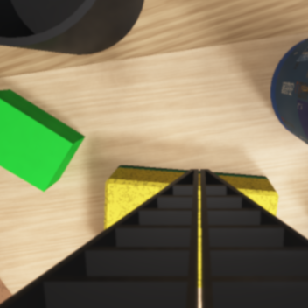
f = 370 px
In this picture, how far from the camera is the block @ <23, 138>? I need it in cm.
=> About 21.2 cm from the camera.
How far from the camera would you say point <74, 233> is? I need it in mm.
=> Roughly 247 mm from the viewpoint.
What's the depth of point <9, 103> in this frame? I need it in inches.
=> It's about 8.3 in away.
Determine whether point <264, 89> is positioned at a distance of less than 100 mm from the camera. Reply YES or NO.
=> NO
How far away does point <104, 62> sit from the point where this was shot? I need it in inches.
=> Point <104, 62> sits about 8.7 in away.
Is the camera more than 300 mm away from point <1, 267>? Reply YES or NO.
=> NO
